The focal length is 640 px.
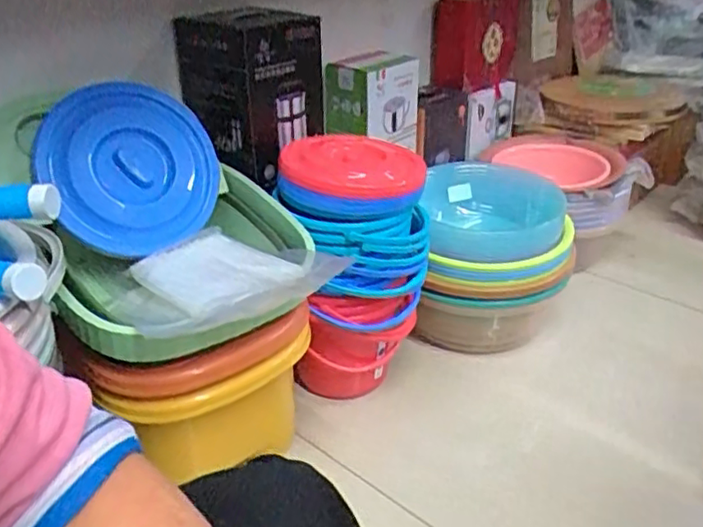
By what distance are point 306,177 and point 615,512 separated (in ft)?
2.390

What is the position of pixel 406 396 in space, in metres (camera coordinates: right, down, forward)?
(0.104, 0.253, 1.219)

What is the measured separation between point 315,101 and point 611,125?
2.917 ft

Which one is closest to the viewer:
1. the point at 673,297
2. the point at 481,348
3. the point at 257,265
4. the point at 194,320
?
the point at 194,320

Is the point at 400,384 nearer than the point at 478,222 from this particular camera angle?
Yes

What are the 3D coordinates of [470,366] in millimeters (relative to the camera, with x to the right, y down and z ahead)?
(233, 202, 1262)

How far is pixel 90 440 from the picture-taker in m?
0.339

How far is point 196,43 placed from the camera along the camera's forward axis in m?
1.023

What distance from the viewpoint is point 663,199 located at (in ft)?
5.987

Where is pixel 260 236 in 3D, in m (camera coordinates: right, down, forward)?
(-0.138, -0.041, 0.978)

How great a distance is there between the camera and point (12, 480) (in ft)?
0.976

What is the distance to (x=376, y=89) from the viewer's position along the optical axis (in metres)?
1.318

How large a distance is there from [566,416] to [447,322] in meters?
0.275

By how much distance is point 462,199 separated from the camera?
139.8 centimetres

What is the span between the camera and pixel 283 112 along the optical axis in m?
1.054

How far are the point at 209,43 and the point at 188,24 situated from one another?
0.049 metres

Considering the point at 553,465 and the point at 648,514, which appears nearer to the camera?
the point at 648,514

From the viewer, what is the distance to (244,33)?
3.256 ft

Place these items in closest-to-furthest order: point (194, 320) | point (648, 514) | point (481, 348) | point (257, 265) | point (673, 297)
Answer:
point (194, 320), point (257, 265), point (648, 514), point (481, 348), point (673, 297)

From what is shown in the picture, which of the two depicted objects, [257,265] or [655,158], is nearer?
[257,265]

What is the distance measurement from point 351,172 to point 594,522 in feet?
2.242

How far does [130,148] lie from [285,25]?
0.998 feet

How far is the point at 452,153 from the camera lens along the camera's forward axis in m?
1.578
